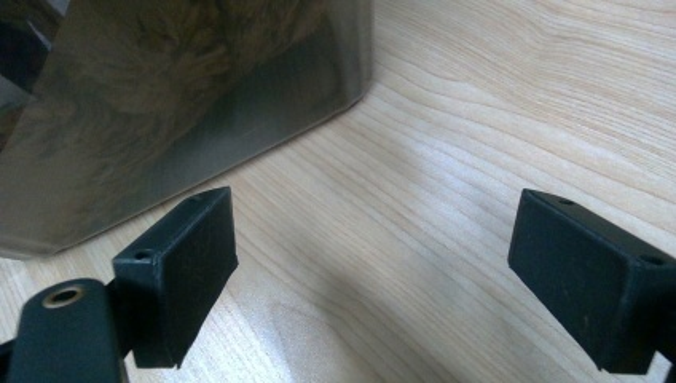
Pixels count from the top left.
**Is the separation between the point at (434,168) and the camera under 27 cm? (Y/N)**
Y.

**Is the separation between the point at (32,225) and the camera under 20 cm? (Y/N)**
Y.

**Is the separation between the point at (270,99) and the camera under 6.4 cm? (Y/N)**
N.

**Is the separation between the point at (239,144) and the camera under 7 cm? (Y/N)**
N.

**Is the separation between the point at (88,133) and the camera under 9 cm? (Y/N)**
N.

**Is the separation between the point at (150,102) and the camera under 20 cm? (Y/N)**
Y.

